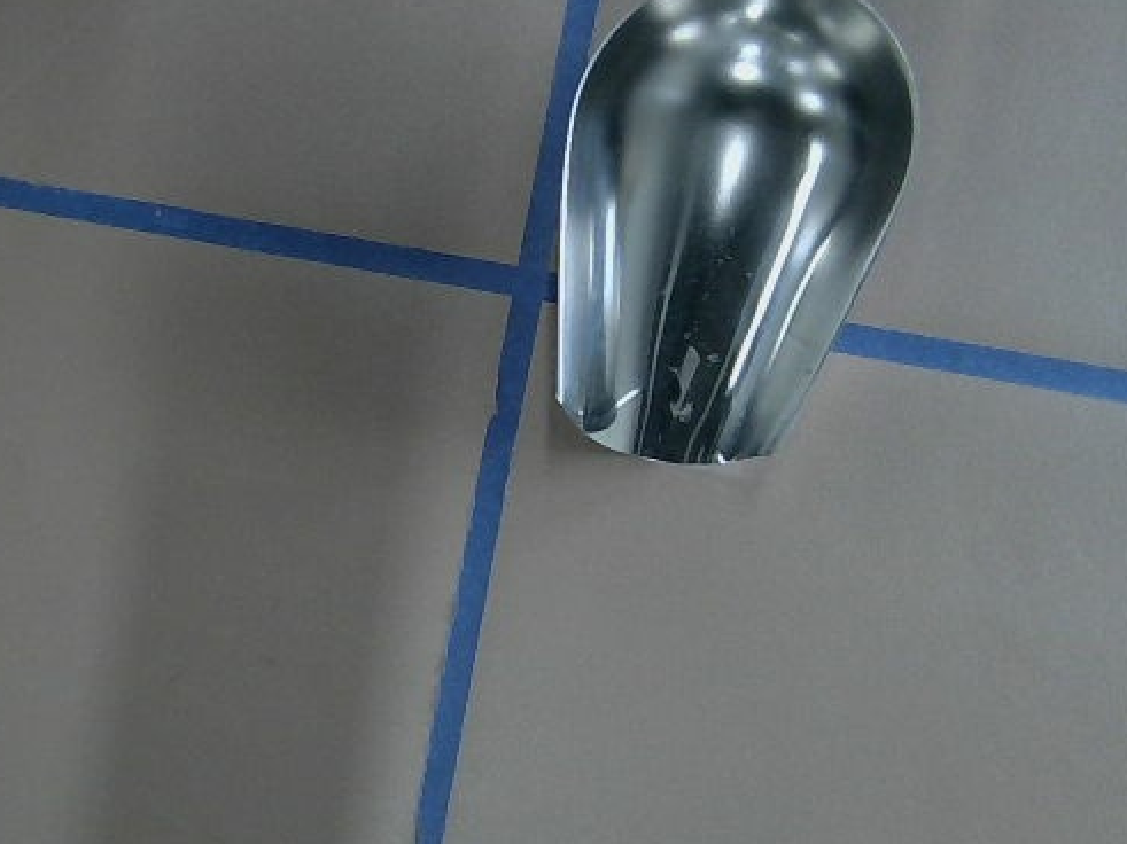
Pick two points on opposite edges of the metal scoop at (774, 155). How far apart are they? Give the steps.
Real size ≈ 9.7 cm
Edges: (567, 126), (905, 174)
Size in the image = √((905 − 567)² + (174 − 126)²) = 341 px
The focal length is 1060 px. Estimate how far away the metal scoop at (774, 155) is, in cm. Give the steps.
Depth = focal length × real size / size in the image = 1060 × 9.7 / 341 = 30.2 cm
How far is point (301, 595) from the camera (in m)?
0.353
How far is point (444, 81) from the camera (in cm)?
34.9
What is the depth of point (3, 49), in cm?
35.9
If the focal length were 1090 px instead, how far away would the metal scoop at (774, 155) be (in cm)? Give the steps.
Depth = focal length × real size / size in the image = 1090 × 9.7 / 341 = 31.0 cm
